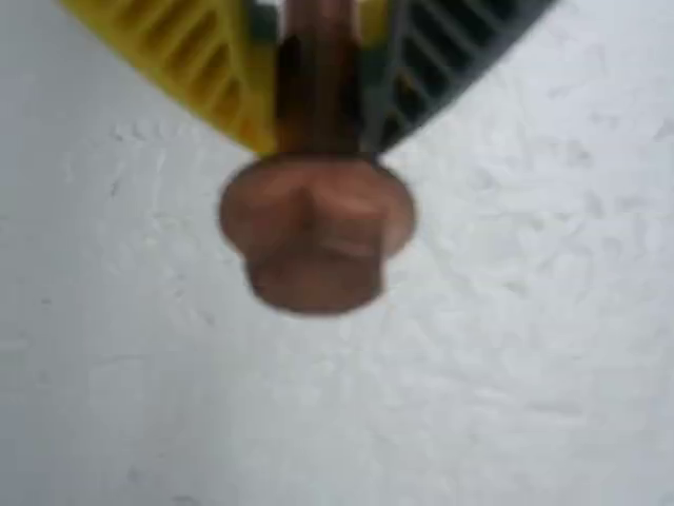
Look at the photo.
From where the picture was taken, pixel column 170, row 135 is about 229 mm away.
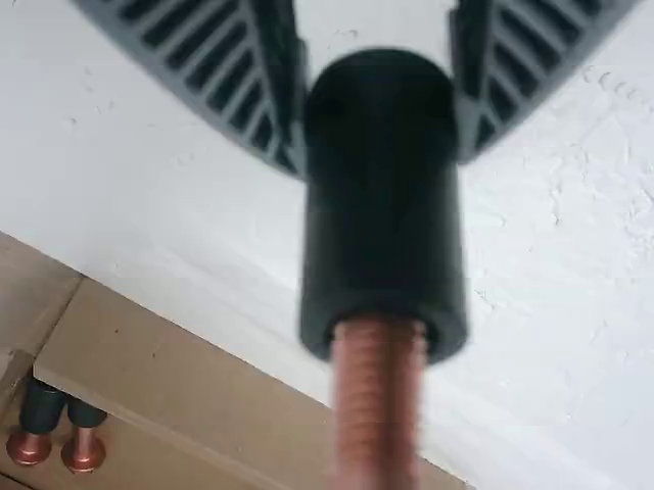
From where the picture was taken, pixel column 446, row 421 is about 261 mm away.
